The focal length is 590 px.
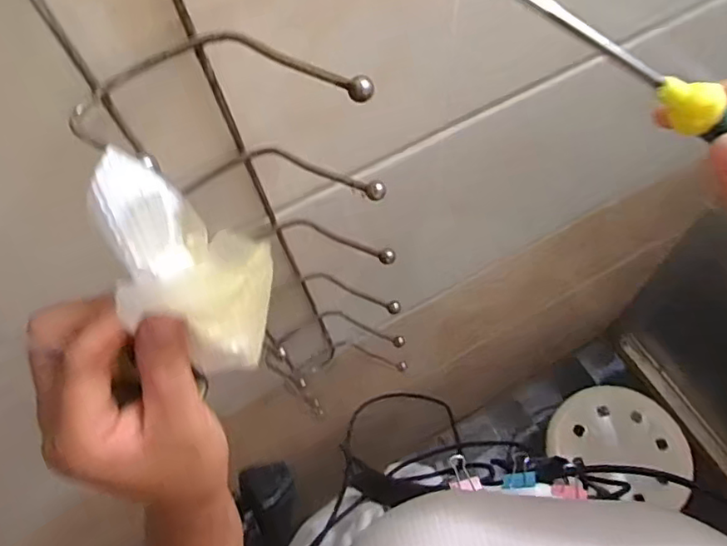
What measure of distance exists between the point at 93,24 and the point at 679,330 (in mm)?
1425

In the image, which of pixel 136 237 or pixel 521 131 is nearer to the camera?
pixel 136 237

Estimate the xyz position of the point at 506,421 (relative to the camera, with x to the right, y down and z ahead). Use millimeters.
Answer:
(368, 383, 1519)

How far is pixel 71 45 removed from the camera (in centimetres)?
24.1

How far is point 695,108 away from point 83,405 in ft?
0.838

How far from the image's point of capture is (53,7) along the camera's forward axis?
22.7 cm

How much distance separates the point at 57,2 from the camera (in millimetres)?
227

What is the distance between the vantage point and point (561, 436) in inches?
46.79

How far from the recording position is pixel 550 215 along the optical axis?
3.206 ft

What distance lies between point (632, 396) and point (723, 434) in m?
0.349

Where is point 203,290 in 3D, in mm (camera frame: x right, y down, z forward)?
(-61, 6, 224)

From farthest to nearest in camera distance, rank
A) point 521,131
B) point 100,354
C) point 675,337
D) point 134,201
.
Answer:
point 675,337
point 521,131
point 100,354
point 134,201

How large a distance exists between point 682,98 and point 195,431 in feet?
0.759

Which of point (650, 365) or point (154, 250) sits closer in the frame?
point (154, 250)

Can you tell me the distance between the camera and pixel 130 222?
20.3cm

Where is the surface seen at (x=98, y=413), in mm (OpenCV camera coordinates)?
(-102, 54, 226)

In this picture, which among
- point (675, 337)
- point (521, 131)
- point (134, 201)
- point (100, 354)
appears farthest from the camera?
point (675, 337)

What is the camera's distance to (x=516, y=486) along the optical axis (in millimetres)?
445

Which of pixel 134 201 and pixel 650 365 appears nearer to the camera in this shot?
pixel 134 201

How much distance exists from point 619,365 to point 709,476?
30.9 cm

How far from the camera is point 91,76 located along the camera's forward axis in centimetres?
25.5

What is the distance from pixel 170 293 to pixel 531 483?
13.10 inches

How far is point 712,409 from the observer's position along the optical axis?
1.375 m
